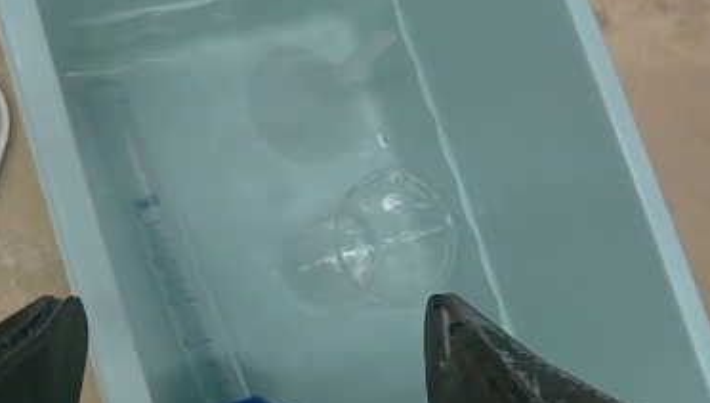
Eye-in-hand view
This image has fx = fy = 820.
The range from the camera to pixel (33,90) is 9 inches.
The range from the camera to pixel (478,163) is 15 inches.
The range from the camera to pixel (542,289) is 15 inches.
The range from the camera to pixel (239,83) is 16 inches.
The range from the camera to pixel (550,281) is 14 inches.
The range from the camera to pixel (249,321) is 15 inches.
